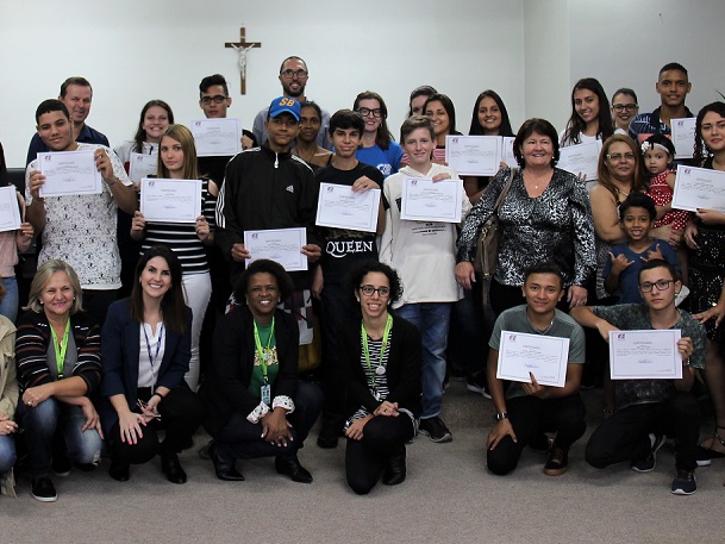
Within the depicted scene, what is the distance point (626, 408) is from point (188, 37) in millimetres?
6033

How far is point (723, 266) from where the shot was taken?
176 inches

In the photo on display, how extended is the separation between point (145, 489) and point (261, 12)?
5.92m

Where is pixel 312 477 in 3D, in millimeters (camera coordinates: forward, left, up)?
(4137, 220, -901)

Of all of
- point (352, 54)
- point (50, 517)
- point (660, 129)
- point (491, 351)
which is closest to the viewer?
point (50, 517)

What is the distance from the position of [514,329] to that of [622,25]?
14.6 ft

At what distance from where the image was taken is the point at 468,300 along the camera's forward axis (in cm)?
491

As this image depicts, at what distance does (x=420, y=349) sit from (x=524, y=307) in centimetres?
51

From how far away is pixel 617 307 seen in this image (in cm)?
434

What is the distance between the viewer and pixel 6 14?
862cm

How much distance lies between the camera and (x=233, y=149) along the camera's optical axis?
5.03 m

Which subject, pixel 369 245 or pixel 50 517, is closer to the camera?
pixel 50 517

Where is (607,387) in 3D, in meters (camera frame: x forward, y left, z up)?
(4.91, -1.23, -0.58)

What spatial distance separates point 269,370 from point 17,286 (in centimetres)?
125

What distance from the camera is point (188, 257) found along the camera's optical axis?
4475 mm

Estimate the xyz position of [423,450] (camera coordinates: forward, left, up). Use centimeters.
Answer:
(453, -28, -85)

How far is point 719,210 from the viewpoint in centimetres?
446

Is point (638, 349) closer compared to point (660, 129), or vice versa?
point (638, 349)

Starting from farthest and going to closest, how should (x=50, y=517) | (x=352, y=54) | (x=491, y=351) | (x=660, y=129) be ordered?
(x=352, y=54)
(x=660, y=129)
(x=491, y=351)
(x=50, y=517)

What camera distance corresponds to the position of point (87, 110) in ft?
16.8

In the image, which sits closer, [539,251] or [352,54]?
[539,251]

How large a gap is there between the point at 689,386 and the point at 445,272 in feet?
3.92

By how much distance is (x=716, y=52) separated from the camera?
7.88 metres
